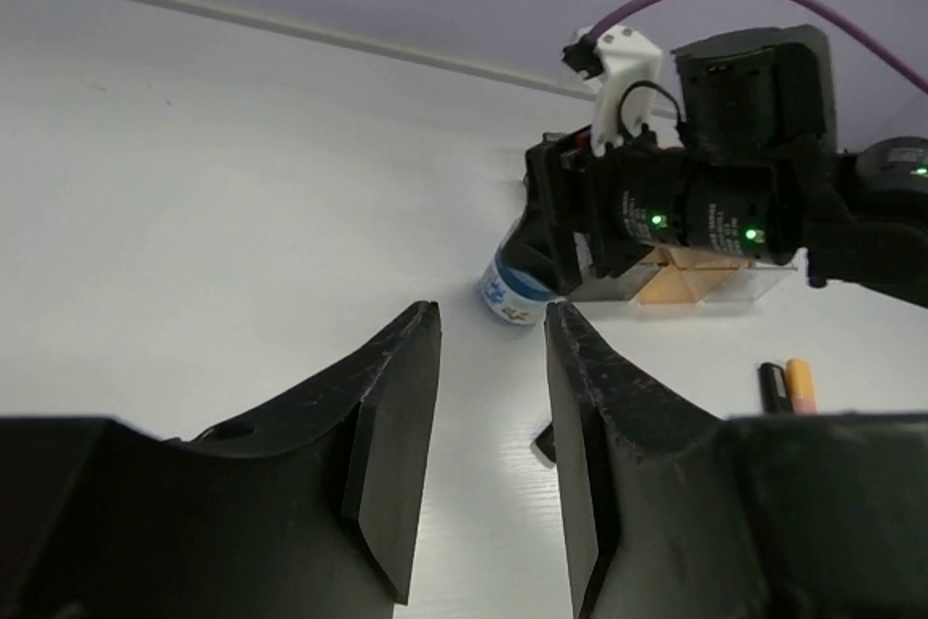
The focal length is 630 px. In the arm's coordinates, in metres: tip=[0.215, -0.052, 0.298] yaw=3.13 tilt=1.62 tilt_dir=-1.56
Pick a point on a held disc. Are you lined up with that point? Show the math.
Held disc: pixel (517, 287)
Going straight down, the gripper lands at: (319, 599)
Error right in the image ≈ 0.099 m
Error up in the image ≈ 0.208 m
Image right, in the arm's axes = (cos(yaw), sin(yaw)) = (cos(3.13), sin(3.13)) = (-1.000, 0.012)
Image up, in the arm's axes = (-sin(yaw), cos(yaw)) = (-0.012, -1.000)
Move = error right * image right + error up * image up = 0.099 * (-1.000, 0.012) + 0.208 * (-0.012, -1.000) = (-0.101, -0.207) m
Target = tip + move = (0.215, -0.052) + (-0.101, -0.207) = (0.114, -0.259) m
Distance to move = sqrt((-0.101)^2 + (-0.207)^2) = 0.230 m
Lined up (within 0.02 m)? 0.230 >= 0.02, so no
